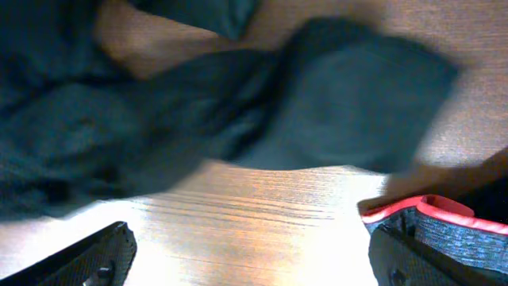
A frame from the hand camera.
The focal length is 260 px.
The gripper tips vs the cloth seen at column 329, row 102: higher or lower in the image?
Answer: lower
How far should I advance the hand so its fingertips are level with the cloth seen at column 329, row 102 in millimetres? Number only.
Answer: 183
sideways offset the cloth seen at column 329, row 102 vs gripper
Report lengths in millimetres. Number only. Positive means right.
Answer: 77
